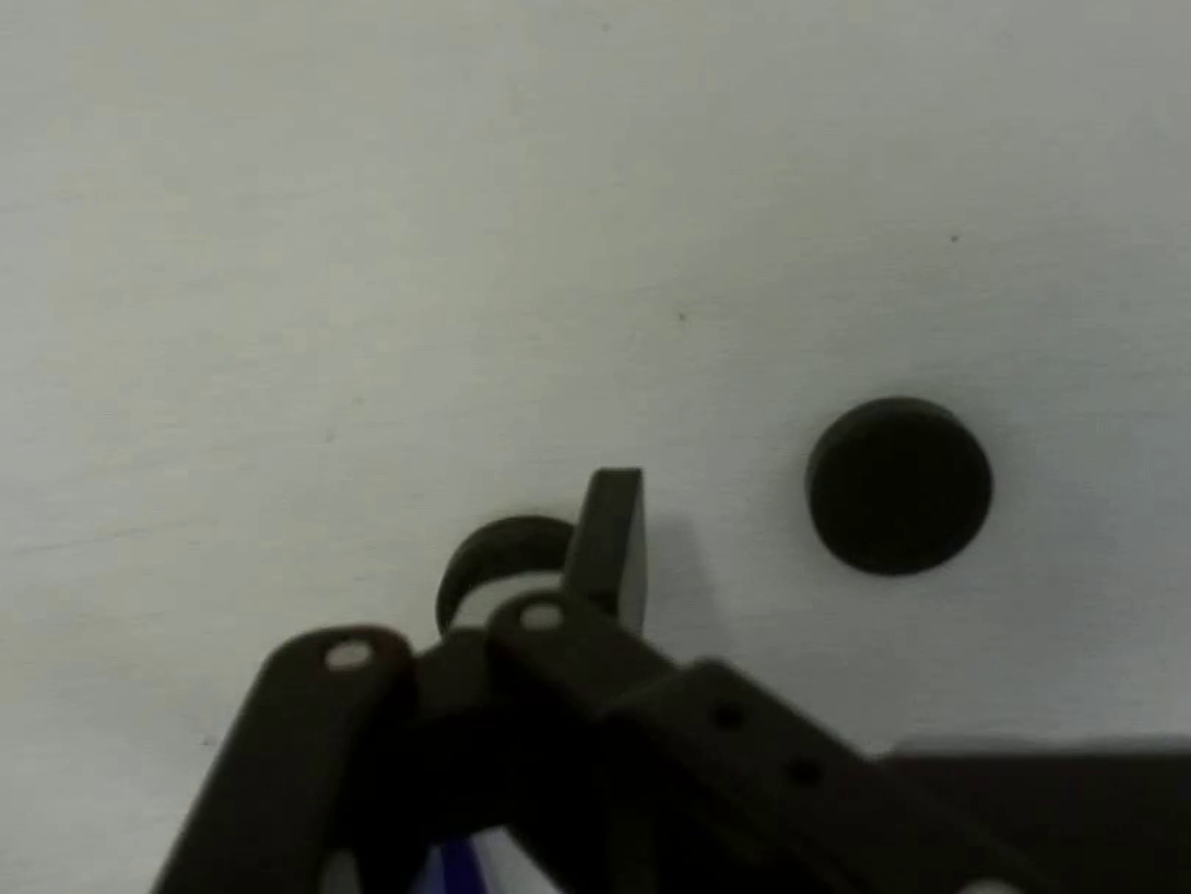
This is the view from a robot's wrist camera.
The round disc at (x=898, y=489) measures 0.031 m across.
